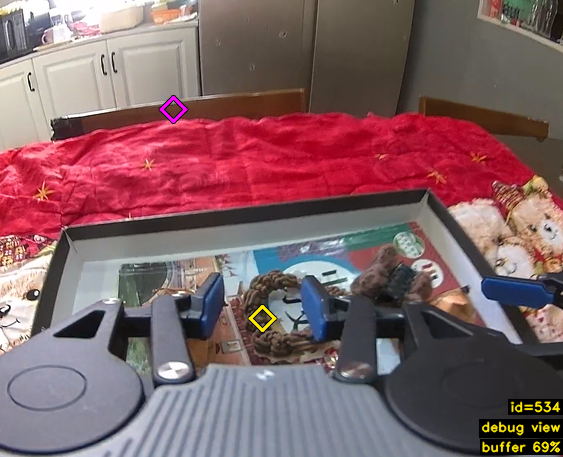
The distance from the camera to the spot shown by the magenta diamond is 48cm.
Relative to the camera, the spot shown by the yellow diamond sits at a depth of 19cm.
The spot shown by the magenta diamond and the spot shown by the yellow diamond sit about 43cm from each other.
